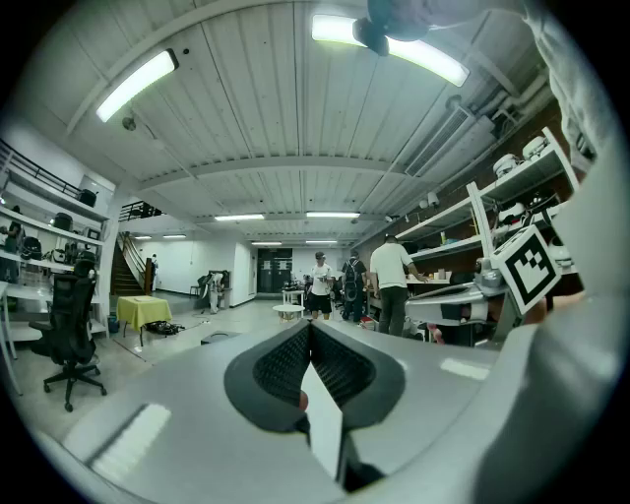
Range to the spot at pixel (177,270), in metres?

4.37 m.

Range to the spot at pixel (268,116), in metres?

1.38 m.

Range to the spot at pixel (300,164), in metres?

2.03 m.

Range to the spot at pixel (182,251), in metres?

4.51 m.

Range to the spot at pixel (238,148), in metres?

1.80 m.

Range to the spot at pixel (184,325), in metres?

2.42 m.

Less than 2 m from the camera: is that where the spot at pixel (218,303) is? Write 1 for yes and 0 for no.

0

